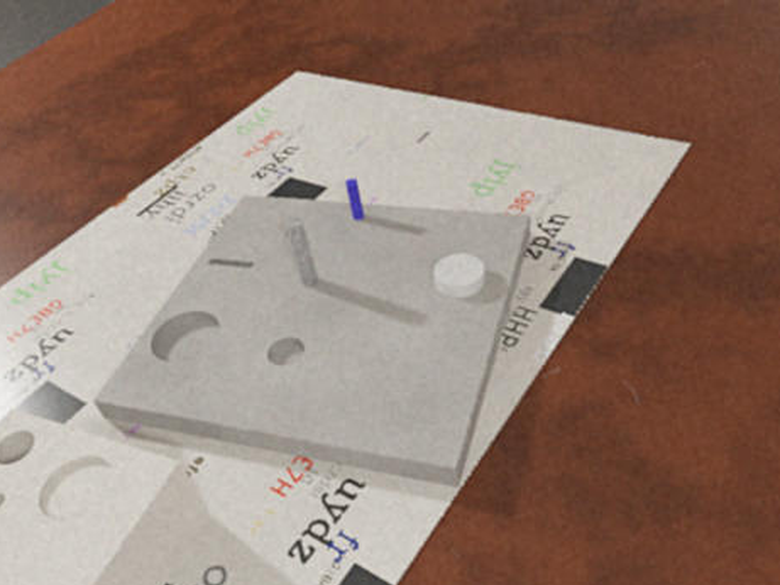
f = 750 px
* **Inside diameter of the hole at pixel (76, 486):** 1.2in
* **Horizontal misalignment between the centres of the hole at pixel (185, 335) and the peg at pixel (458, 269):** 6.1in
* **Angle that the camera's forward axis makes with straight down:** 48 degrees
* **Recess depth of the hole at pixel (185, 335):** 0.3in
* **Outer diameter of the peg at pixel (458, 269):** 1.1in
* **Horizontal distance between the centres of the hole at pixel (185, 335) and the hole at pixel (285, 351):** 2.4in
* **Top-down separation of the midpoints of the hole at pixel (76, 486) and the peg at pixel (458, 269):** 8.5in
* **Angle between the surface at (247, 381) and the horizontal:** 0 degrees
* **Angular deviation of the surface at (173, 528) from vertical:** 0 degrees
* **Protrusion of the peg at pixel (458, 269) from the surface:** 0.3in
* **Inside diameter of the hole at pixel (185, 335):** 1.5in
